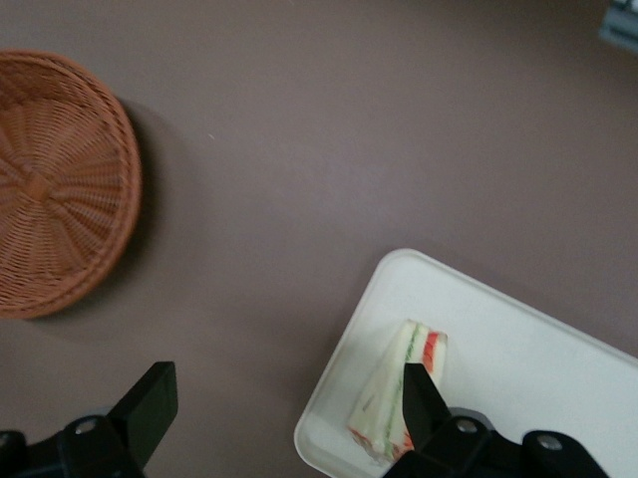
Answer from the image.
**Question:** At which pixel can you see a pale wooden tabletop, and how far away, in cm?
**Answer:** There isn't a pale wooden tabletop in this view.

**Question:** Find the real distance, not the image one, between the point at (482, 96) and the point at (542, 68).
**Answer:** Approx. 6.9 centimeters.

